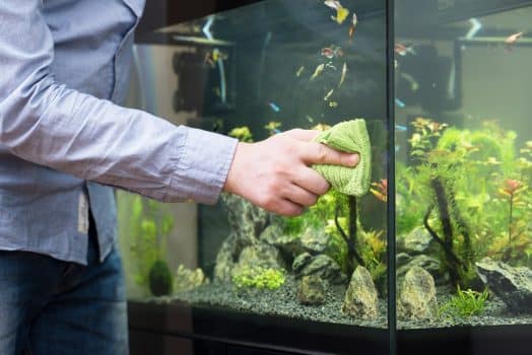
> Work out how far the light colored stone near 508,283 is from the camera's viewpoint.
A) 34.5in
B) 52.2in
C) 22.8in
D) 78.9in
D) 78.9in
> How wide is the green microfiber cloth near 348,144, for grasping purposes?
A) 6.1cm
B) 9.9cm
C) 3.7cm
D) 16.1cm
B) 9.9cm
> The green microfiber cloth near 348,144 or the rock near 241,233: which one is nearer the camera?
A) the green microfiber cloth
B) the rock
A) the green microfiber cloth
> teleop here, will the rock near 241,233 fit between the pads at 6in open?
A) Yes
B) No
A) Yes
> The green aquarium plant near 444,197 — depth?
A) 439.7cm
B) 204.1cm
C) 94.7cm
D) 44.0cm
B) 204.1cm
